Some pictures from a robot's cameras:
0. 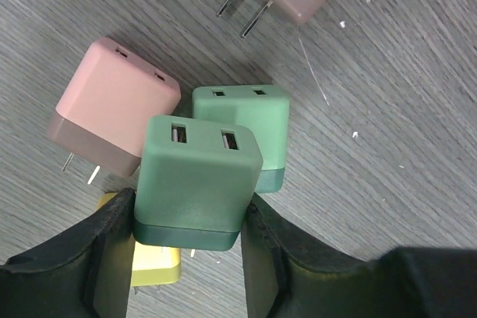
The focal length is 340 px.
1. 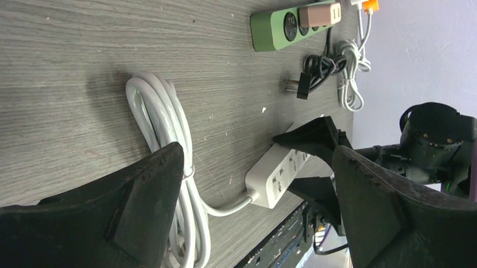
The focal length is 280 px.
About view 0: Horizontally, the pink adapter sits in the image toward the left.
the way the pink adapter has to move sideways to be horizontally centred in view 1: left.
